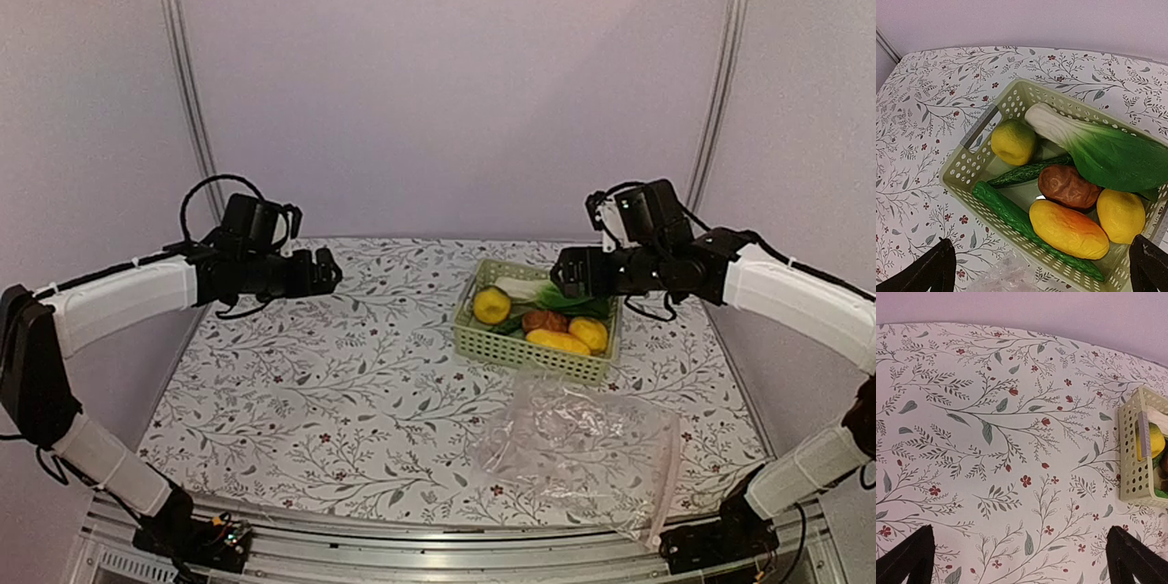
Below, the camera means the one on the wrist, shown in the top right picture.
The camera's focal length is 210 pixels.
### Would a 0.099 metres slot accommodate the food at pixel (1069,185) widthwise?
yes

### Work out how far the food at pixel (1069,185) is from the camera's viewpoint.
265 millimetres, roughly.

